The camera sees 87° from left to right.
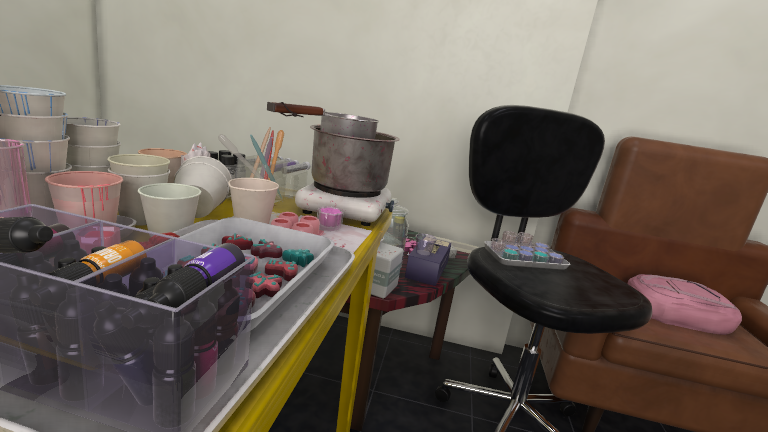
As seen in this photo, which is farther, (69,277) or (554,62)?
(554,62)

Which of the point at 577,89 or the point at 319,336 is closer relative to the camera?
the point at 319,336

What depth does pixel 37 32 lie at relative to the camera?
48.91 inches

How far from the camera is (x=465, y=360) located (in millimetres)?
1400

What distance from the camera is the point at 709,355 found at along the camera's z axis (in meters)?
0.974

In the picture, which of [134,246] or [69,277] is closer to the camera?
[69,277]

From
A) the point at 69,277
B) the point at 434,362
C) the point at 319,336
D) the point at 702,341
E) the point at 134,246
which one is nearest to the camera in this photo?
the point at 69,277

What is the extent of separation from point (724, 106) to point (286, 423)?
1532 mm

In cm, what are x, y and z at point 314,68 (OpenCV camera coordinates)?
(-22.7, -48.2, 132.5)

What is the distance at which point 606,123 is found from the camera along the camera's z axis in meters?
1.276

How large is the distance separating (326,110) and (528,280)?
837mm

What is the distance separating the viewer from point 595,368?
1051mm

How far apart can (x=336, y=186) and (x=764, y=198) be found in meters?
1.261

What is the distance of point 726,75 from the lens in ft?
3.885

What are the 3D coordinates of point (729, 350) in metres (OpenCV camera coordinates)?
(0.848, 0.330, 0.995)

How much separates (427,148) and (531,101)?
0.344m

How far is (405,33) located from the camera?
4.088 ft

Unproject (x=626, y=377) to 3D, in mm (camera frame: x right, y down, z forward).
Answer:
(623, 415, 1041)

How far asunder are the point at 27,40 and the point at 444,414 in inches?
65.08

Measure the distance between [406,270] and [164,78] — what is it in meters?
1.119

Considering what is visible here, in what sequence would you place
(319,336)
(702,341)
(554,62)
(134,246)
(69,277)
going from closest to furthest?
(69,277) → (134,246) → (319,336) → (702,341) → (554,62)

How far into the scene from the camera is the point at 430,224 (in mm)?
1390

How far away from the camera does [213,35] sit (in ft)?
4.460
